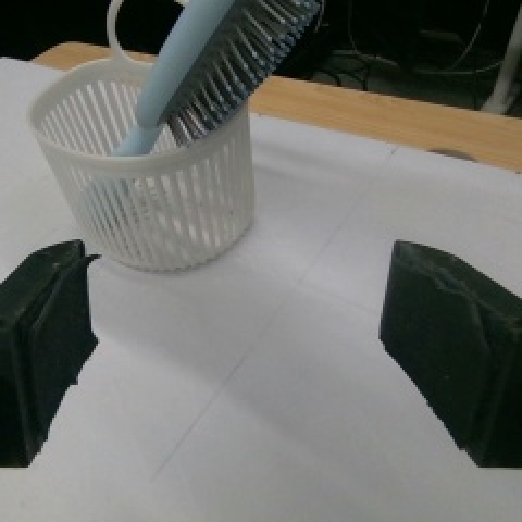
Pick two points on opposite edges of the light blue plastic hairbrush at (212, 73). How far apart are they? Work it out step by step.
Actual size ≈ 4.2 cm
Edge pixels: (169, 36), (245, 101)
Size in the image = sqrt((245 - 169)^2 + (101 - 36)^2) = 100 px
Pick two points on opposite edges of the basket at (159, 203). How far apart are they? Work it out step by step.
Actual size ≈ 15.8 cm
Edge pixels: (56, 83), (241, 236)
Size in the image = sqrt((241 - 56)^2 + (236 - 83)^2) = 240 px
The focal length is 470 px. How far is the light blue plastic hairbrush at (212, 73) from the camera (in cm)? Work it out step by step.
Distance = focal length * actual size / size in the image = 470 * 4.2 / 100 = 19.7 cm
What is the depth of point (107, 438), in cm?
23.0
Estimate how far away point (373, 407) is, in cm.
22.0
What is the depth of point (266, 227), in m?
0.314
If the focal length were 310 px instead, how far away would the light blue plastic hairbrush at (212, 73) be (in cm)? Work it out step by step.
Distance = focal length * actual size / size in the image = 310 * 4.2 / 100 = 13.0 cm
